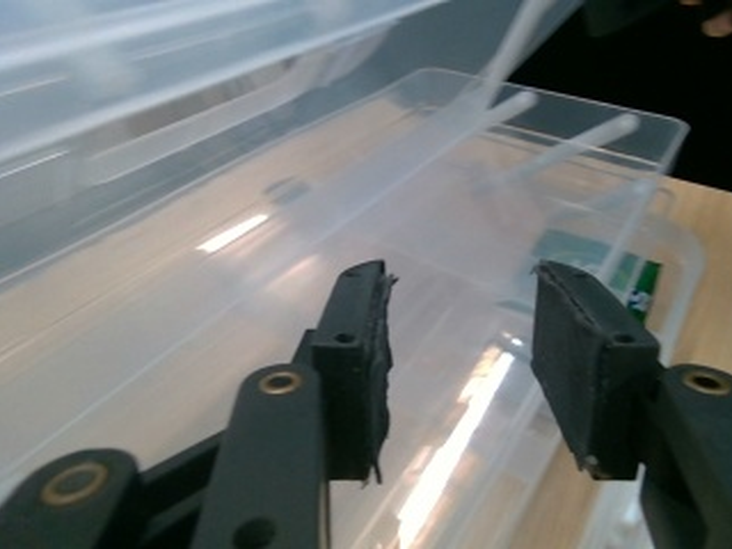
[request] How much distance separates the camera from the green packet at <637, 282>?
[reply] 287 mm
[request] The surface at <449, 438> or the surface at <513, 522>, which one's closer?
[reply] the surface at <513, 522>
[request] From this vantage point, how far off is the surface at <435, 426>?
[reply] 305 mm
[request] Compute the depth of the surface at <682, 248> in camera coordinates.
[reply] 277 mm
